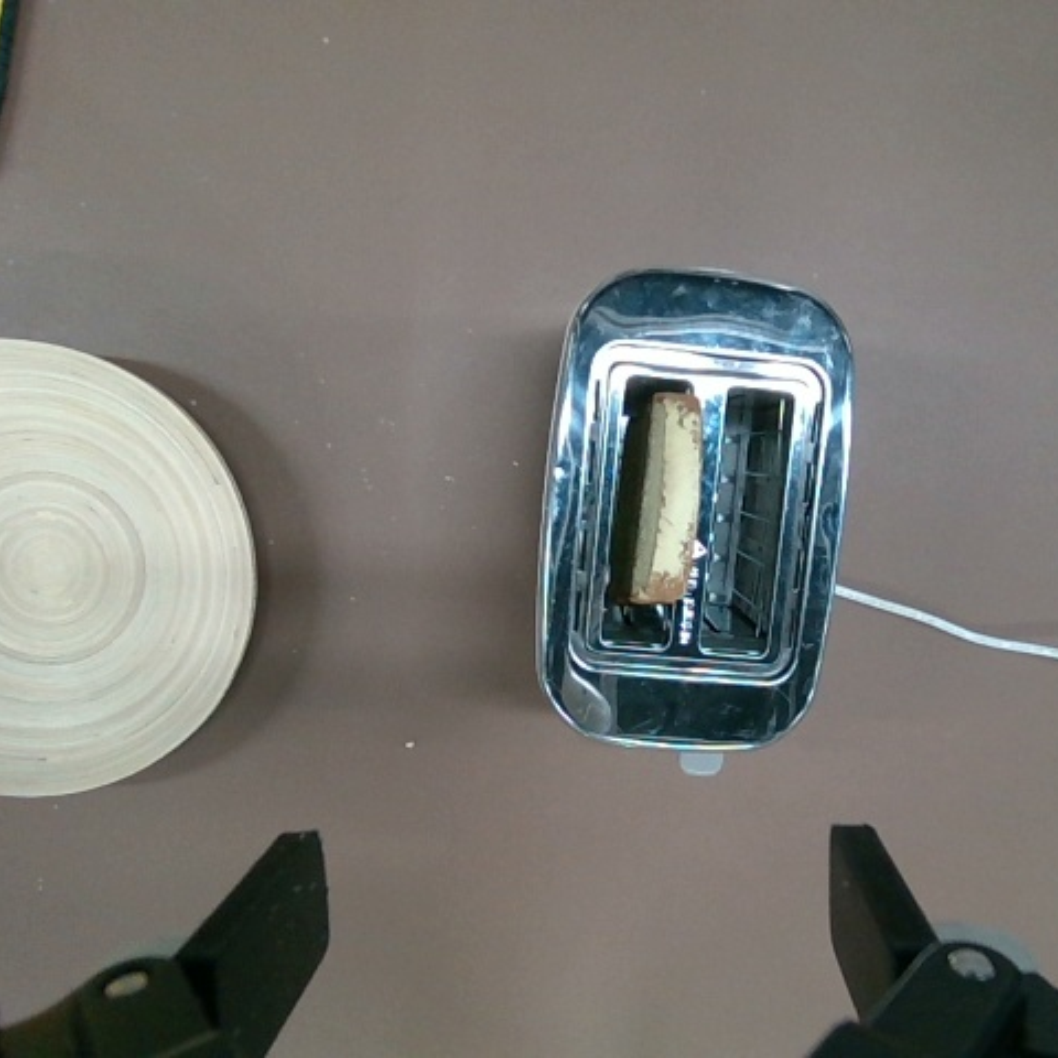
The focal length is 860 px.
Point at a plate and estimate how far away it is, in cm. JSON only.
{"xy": [89, 538], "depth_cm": 57.1}
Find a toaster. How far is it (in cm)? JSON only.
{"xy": [702, 419], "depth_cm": 40.6}
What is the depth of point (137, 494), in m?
0.566
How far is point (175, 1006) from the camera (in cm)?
10.0
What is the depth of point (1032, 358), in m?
0.624
